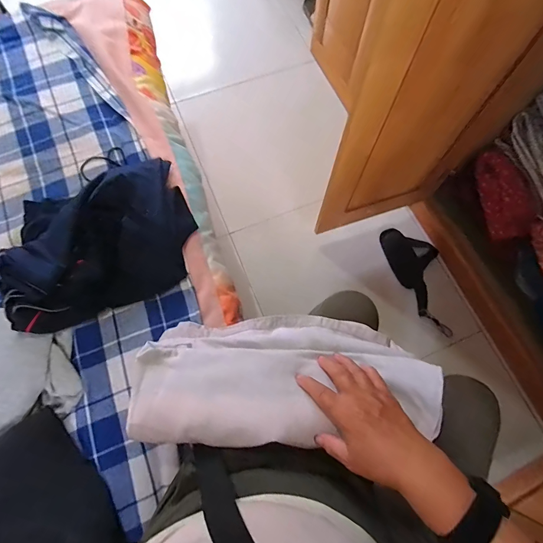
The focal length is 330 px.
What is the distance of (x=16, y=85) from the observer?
67.7 centimetres

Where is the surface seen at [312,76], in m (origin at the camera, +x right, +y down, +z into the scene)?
(0.154, -0.732, 1.246)

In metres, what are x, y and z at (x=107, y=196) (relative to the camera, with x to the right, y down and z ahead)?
(-0.268, -0.122, 0.541)

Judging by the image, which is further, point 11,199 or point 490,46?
point 11,199

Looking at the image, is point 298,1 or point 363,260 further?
point 298,1

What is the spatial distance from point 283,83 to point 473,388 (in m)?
1.217

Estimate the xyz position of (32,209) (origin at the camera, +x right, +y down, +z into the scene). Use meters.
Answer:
(-0.410, -0.107, 0.570)

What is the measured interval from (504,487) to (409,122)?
86.3cm

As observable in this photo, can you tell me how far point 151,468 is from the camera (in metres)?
0.474

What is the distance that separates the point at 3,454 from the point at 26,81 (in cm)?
69.4

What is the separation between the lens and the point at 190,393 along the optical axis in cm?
41.1

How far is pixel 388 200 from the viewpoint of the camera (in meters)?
0.933

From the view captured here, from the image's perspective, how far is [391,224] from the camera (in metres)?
1.079

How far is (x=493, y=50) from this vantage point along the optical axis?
531 millimetres

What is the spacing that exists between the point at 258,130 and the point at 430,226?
2.532ft

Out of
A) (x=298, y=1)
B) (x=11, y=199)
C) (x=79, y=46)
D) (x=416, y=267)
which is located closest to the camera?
(x=11, y=199)

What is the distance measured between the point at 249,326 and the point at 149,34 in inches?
29.18

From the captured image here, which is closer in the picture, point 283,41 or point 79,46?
point 79,46

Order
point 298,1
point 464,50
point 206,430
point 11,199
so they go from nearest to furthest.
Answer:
point 206,430
point 464,50
point 11,199
point 298,1

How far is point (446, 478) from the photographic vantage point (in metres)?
0.291

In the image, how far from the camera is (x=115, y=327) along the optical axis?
53.5cm

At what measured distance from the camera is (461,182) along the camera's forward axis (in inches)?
42.36

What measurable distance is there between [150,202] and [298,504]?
0.480 m
